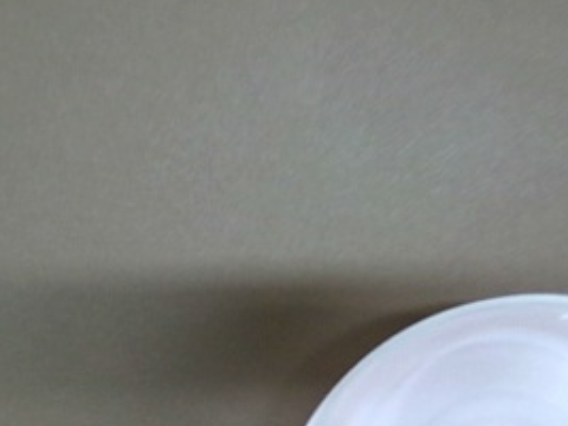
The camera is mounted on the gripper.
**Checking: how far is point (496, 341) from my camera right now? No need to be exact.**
~23 cm

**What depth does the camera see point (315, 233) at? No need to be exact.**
~23 cm

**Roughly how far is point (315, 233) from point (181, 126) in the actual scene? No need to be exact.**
~5 cm

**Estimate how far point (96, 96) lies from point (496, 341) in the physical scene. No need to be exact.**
~13 cm

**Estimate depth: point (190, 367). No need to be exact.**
~23 cm

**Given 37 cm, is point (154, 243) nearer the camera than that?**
yes

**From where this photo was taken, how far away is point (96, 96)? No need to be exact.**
~23 cm

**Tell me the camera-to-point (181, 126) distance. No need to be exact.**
~23 cm

